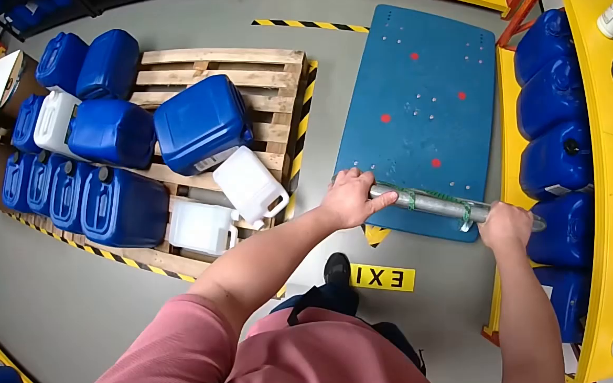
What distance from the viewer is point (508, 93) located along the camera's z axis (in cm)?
130.7

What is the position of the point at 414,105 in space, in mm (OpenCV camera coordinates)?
(459, -376, 1305)

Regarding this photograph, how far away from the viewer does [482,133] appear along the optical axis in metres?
1.25

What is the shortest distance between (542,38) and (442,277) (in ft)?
3.79

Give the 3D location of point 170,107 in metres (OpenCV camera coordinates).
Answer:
(-0.593, -0.349, 1.268)

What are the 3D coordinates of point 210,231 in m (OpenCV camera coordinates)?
(-0.391, 0.160, 1.262)

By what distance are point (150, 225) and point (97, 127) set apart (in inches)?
21.07

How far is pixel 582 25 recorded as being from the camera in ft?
2.08

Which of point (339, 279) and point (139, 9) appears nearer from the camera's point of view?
point (339, 279)

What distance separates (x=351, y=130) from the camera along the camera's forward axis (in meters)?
1.36

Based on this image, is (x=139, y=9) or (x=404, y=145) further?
(x=139, y=9)

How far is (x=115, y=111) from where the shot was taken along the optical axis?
1295 mm

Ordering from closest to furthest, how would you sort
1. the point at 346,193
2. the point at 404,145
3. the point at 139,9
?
1. the point at 346,193
2. the point at 404,145
3. the point at 139,9

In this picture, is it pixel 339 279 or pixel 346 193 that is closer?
pixel 346 193

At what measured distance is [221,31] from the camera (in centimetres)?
183.0

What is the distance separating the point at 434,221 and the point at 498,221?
0.79 meters

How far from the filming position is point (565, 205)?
0.90 meters

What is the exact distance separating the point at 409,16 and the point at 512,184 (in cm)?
97.0

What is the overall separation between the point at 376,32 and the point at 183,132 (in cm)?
99.3

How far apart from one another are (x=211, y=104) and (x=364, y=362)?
3.722 feet

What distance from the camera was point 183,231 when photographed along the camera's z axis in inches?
50.39

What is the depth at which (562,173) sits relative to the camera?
2.895 feet

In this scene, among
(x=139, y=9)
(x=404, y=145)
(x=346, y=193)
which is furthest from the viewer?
(x=139, y=9)
